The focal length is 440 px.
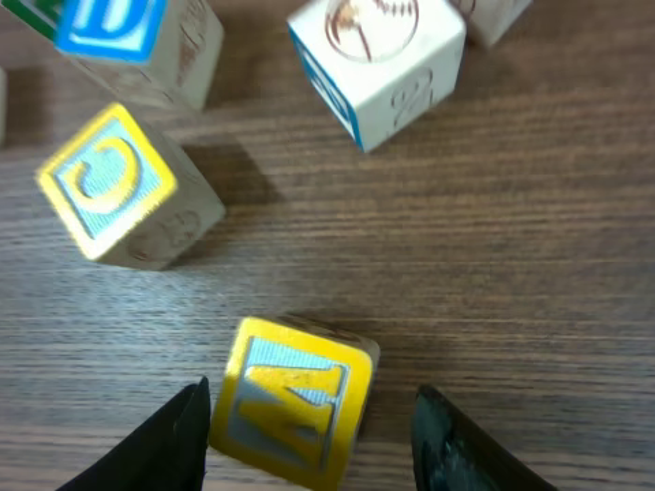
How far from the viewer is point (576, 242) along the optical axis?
4.55 inches

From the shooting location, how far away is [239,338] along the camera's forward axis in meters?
0.093

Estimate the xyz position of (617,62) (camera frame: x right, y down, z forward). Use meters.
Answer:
(0.077, -0.049, 0.120)

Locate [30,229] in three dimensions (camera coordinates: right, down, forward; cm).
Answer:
(-9.9, -0.5, 14.3)

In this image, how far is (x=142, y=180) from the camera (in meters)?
0.104

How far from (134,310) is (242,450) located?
0.211 feet

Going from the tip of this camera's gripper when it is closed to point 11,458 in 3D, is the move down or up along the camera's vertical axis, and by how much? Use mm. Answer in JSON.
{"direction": "down", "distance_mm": 32}

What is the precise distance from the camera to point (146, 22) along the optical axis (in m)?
0.109

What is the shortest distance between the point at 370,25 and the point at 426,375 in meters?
0.087

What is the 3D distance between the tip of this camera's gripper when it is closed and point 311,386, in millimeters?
9

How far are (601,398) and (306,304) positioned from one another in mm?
77

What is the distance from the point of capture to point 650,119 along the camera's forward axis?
0.117 meters

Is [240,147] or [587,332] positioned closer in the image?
[587,332]

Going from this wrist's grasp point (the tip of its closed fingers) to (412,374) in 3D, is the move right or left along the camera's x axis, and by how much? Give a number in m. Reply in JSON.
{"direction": "right", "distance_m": 0.026}

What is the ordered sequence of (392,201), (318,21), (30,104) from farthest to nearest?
(30,104) → (392,201) → (318,21)

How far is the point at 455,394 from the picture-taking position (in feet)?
0.378

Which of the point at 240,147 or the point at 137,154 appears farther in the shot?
the point at 240,147

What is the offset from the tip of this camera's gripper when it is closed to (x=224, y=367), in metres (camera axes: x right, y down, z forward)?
(-0.026, 0.000, 0.031)

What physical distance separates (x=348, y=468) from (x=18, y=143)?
150mm

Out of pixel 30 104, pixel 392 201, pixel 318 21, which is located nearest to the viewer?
pixel 318 21

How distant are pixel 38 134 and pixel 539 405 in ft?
0.573

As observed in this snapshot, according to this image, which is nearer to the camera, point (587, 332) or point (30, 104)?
point (587, 332)

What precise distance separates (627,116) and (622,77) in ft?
0.036

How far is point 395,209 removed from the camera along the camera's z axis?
0.407 feet

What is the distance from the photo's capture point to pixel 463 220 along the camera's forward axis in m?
0.121

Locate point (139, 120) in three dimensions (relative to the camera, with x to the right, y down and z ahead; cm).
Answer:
(-4.7, -3.2, 10.9)

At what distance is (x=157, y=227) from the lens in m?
0.110
